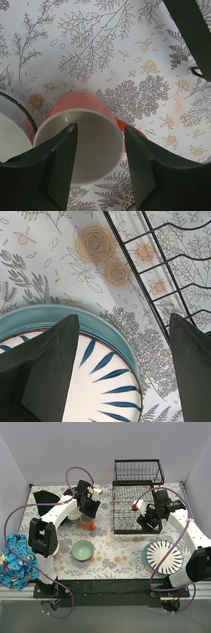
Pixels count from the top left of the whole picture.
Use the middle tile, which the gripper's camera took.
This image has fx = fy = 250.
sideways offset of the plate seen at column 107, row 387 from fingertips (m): left by 0.02
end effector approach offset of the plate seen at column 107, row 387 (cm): 2
